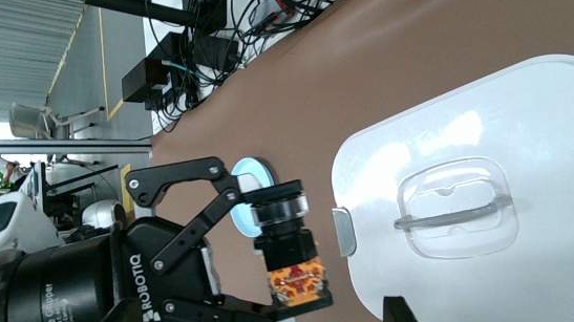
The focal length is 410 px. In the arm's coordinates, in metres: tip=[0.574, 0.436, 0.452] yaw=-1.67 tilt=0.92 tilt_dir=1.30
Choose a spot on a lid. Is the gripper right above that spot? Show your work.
Lid: at (507, 217)
Where the gripper would land: (549, 225)
Error right in the picture: about -0.036 m
Error up in the picture: about 0.003 m
Picture right, in the arm's axes = (cos(yaw), sin(yaw)) = (cos(-1.67), sin(-1.67)) = (-0.099, -0.995)
Picture up, in the arm's axes = (-sin(yaw), cos(yaw)) = (0.995, -0.099)
Move = error right * picture right + error up * picture up = -0.036 * (-0.099, -0.995) + 0.003 * (0.995, -0.099) = (0.007, 0.036) m
Target = tip + move = (0.574, 0.436) + (0.007, 0.036) = (0.581, 0.472) m
Length of the move = sqrt(0.007^2 + 0.036^2) = 0.037 m
Lined up (within 0.02 m)? 0.037 >= 0.02, so no
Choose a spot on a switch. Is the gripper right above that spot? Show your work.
Switch: at (298, 282)
Where the gripper would land: (549, 225)
Error right in the picture: about -0.053 m
Error up in the picture: about -0.015 m
Picture right, in the arm's axes = (cos(yaw), sin(yaw)) = (cos(-1.67), sin(-1.67)) = (-0.099, -0.995)
Picture up, in the arm's axes = (-sin(yaw), cos(yaw)) = (0.995, -0.099)
Move = error right * picture right + error up * picture up = -0.053 * (-0.099, -0.995) + (-0.015) * (0.995, -0.099) = (-0.010, 0.054) m
Target = tip + move = (0.574, 0.436) + (-0.010, 0.054) = (0.564, 0.490) m
Length of the move = sqrt((-0.010)^2 + 0.054^2) = 0.055 m
Lined up (within 0.02 m)? 0.055 >= 0.02, so no
